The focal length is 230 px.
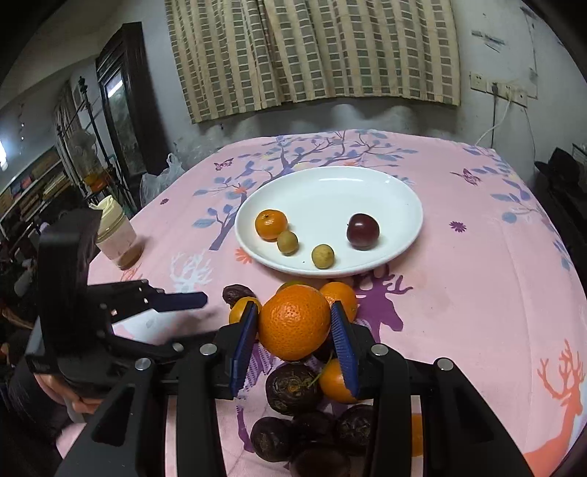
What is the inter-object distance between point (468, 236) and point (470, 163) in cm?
29.5

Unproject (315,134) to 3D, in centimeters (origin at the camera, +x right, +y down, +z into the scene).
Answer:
(6.2, -35.2, 62.4)

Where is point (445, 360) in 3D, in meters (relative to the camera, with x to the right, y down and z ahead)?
(0.056, 0.041, 0.062)

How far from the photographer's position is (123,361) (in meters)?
0.097

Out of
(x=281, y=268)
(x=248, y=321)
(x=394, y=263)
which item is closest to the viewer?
(x=248, y=321)

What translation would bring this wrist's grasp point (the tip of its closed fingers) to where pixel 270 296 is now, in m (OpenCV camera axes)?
(-0.028, 0.014, 0.112)

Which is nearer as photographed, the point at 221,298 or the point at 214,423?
the point at 214,423

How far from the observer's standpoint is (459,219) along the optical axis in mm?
266

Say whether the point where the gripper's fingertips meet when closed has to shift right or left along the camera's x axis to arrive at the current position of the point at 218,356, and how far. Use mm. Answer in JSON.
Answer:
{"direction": "left", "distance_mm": 29}

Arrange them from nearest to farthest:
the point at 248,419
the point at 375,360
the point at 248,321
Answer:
the point at 375,360 → the point at 248,321 → the point at 248,419

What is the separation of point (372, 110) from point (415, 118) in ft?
0.683

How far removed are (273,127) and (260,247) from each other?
103.8 cm

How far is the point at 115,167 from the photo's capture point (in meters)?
1.519

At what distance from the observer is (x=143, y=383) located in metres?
0.052

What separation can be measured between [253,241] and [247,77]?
0.951 metres

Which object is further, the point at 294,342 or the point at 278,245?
the point at 278,245

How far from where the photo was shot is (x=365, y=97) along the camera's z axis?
823mm

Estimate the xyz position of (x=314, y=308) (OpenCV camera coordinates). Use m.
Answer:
(0.010, 0.031, 0.119)

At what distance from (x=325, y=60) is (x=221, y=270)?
98.0cm

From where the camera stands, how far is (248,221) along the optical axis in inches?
12.72

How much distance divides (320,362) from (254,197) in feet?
0.879

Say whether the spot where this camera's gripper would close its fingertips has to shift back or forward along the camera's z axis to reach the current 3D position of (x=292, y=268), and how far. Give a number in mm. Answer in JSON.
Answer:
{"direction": "forward", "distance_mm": 88}

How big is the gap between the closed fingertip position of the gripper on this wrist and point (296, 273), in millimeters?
89

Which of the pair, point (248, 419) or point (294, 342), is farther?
point (248, 419)

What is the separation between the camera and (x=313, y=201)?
360mm

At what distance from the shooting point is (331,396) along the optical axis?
0.454ft

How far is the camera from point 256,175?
1.571ft
